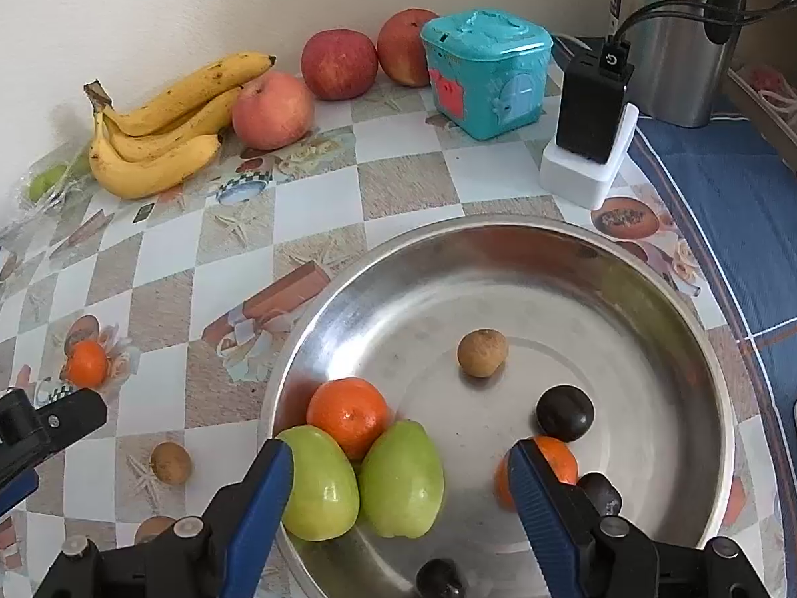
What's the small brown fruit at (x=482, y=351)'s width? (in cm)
Around 2.5 cm
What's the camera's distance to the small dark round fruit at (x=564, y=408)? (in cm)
Around 17.8 cm
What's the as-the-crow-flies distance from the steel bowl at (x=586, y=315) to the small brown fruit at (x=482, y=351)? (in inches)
Around 2.8 in
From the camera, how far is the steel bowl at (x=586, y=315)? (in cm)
Around 21.4 cm
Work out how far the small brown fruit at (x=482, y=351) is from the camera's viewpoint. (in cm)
Around 19.7 cm
